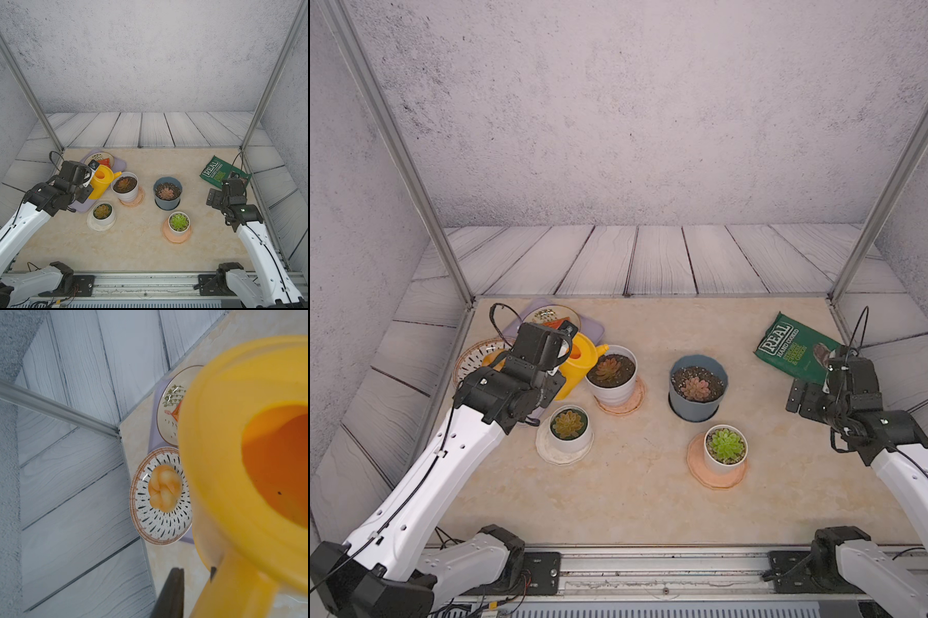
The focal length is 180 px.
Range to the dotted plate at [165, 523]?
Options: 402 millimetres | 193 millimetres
402 millimetres
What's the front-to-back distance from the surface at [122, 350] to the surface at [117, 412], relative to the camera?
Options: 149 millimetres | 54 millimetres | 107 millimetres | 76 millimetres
149 millimetres
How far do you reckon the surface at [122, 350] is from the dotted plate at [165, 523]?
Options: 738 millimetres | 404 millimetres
404 millimetres
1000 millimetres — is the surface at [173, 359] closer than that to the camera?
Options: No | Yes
Yes
